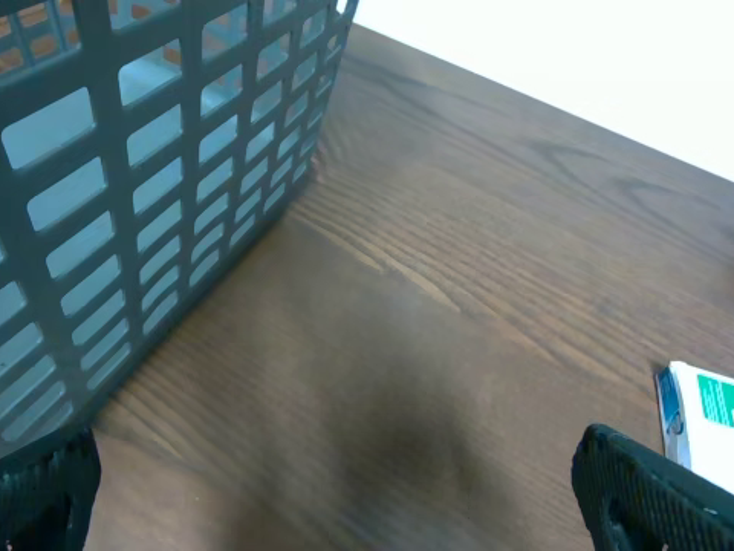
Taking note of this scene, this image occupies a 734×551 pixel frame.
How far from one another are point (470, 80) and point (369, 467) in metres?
0.461

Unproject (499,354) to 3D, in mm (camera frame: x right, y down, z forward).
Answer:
(89, 53, 342)

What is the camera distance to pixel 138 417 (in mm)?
263

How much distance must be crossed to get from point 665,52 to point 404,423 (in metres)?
0.462

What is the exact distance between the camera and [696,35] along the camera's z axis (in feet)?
1.603

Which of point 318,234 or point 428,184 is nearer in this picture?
point 318,234

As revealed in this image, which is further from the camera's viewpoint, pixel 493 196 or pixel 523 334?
pixel 493 196

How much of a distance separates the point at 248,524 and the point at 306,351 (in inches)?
4.11

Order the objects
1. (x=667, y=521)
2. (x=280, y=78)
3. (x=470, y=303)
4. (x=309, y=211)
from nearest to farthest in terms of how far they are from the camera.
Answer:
1. (x=667, y=521)
2. (x=280, y=78)
3. (x=470, y=303)
4. (x=309, y=211)

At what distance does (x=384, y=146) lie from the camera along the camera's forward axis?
1.521 feet

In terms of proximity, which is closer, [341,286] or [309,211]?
[341,286]

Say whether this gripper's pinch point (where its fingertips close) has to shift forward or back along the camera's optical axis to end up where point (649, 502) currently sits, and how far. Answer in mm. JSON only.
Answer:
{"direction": "back", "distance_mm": 19}

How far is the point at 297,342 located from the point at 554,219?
0.263m

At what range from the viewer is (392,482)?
0.893 feet

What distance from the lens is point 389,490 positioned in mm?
269

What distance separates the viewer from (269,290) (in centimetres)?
33.5

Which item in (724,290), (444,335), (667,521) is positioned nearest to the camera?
(667,521)

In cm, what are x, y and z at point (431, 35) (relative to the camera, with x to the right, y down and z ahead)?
(7.6, -28.3, 59.2)

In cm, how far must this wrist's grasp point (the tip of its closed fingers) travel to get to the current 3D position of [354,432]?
19.9

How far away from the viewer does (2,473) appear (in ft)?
0.231

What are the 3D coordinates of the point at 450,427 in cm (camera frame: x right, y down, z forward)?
(4.9, 9.1, 30.0)

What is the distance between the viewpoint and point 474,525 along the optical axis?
0.878 ft

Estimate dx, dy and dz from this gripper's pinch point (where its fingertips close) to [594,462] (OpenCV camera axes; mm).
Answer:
(48, 0, -4)

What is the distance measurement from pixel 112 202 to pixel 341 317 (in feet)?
0.632

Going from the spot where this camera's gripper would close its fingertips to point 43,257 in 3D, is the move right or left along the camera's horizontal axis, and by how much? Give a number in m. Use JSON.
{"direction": "left", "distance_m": 0.090}

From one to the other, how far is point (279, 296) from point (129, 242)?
0.154 meters

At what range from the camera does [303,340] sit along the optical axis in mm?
315
